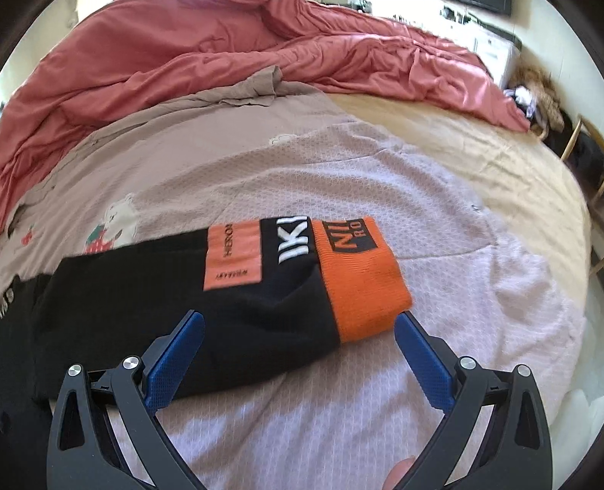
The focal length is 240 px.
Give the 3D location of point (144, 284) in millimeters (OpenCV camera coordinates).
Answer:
(-116, 29, 141)

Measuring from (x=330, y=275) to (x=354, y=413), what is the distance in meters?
0.080

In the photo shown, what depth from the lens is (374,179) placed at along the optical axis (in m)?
0.186

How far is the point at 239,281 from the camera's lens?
0.461ft

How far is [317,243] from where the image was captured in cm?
14.7

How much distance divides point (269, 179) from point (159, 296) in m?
0.133

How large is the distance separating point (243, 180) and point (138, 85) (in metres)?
0.370

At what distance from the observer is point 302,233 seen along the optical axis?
15.3 centimetres

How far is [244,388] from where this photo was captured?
0.108 m

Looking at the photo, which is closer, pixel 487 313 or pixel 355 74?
pixel 487 313

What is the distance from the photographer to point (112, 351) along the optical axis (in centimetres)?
10.9

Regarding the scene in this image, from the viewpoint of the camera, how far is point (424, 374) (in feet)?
0.236

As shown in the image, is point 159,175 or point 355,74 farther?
point 355,74

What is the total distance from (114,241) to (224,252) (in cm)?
12.8

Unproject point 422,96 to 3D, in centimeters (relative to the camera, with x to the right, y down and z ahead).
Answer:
(24.6, -30.3, 35.8)

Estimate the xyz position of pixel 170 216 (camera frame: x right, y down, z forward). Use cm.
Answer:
(-11.6, -2.6, 18.2)

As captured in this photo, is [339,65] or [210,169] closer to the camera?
[210,169]

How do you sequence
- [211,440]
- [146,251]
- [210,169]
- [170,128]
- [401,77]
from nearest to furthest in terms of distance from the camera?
[211,440], [146,251], [210,169], [170,128], [401,77]

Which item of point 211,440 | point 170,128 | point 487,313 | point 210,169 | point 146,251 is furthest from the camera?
point 170,128

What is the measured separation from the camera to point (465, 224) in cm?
15.3

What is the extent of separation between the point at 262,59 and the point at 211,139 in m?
0.222

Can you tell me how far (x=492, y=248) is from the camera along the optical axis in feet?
0.473

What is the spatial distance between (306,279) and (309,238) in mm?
30
